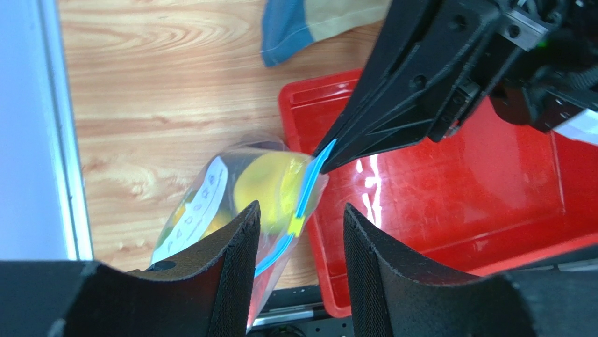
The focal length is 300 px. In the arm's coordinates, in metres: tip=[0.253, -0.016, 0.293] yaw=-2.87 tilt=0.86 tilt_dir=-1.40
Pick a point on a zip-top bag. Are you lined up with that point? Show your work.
Zip-top bag: pixel (246, 189)
Spot straight below the gripper: (293, 197)
Offset right in the picture ~ -0.036 m
Offset up in the picture ~ 0.001 m
Picture right, in the arm's axes = (cos(yaw), sin(yaw)) = (cos(-2.87), sin(-2.87)) = (-0.963, -0.268)
Picture up, in the arm's axes = (-sin(yaw), cos(yaw)) = (0.268, -0.963)
Move = offset right * picture right + offset up * picture up = -0.036 * (-0.963, -0.268) + 0.001 * (0.268, -0.963) = (0.035, 0.009) m
New position = tip + move = (0.253, -0.016) + (0.035, 0.009) = (0.288, -0.007) m
Distance to move = sqrt(0.035**2 + 0.009**2) = 0.036 m
Lined up (within 0.02 m)? 0.036 >= 0.02, so no
